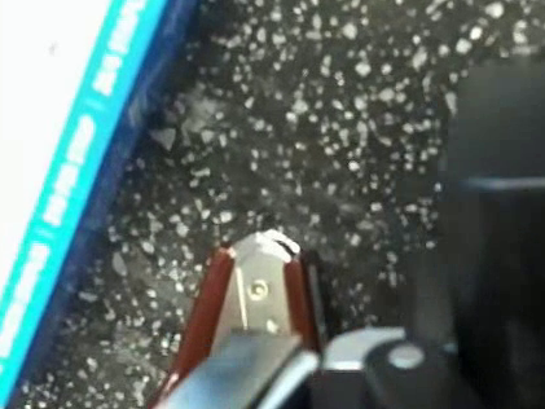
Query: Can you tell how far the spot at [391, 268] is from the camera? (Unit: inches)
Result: 7.8 inches
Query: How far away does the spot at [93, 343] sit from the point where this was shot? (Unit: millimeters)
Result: 229 millimeters
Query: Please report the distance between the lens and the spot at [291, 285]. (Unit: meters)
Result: 0.195 meters
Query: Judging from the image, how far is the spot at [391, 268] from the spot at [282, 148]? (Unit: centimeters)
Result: 3.4 centimeters
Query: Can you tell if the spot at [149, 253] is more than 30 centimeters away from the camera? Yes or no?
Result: No
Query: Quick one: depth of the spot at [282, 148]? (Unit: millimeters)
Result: 195 millimeters
